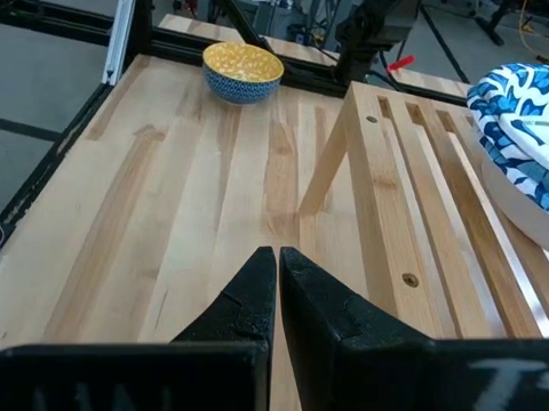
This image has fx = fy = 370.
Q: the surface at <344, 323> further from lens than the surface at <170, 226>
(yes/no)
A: no
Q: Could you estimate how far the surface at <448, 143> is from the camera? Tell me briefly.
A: Estimated at 28.5 cm.
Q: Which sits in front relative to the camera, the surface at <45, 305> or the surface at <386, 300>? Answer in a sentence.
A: The surface at <386, 300> is closest.
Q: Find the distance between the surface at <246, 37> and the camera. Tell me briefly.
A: Depth: 59.4 cm.
